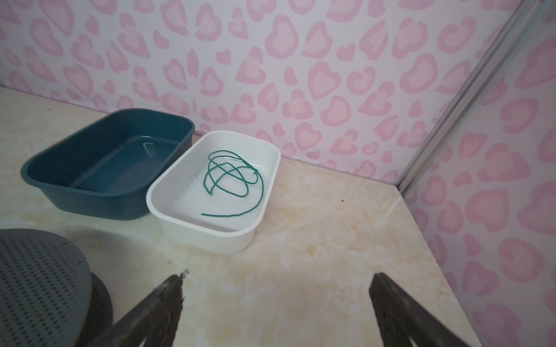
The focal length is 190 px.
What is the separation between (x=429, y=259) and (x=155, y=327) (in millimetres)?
446

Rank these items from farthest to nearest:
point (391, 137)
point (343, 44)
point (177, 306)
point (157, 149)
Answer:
point (391, 137) > point (157, 149) > point (343, 44) > point (177, 306)

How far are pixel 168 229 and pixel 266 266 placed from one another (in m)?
0.145

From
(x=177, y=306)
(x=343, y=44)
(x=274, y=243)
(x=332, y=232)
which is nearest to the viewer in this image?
(x=177, y=306)

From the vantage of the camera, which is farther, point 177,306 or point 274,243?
point 274,243

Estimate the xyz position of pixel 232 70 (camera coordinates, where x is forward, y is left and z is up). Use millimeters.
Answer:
(453, 103, 228)

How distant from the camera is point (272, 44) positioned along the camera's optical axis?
1.366 feet

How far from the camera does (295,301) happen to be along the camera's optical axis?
10.32 inches

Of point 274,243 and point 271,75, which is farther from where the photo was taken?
point 271,75

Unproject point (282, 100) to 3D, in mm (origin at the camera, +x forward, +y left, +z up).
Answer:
(477, -16, 169)

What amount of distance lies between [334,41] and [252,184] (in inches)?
12.74

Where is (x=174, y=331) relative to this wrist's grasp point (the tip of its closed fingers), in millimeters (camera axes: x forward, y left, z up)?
(-9, 43, -14)

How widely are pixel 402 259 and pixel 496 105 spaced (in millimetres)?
332

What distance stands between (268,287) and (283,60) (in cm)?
41.6

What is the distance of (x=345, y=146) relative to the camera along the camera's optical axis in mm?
520

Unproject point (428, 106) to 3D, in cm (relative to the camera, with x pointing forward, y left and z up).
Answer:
(44.3, -34.7, 14.6)

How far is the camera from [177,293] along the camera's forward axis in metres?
0.089

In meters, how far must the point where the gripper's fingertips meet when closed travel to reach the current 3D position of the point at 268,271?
0.208

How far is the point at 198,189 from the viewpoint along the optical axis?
1.214 feet

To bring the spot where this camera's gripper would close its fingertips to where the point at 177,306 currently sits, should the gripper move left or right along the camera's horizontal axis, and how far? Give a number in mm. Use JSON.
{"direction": "left", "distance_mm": 44}

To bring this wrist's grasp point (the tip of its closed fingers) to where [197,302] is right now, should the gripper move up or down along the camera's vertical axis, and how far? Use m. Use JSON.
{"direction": "down", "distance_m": 0.097}

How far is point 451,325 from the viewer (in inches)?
10.92

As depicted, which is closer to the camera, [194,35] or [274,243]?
[274,243]

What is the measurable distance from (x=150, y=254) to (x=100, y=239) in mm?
73

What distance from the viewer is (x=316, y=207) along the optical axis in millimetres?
403

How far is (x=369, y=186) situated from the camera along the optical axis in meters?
0.499

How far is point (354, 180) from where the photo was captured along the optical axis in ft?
1.662
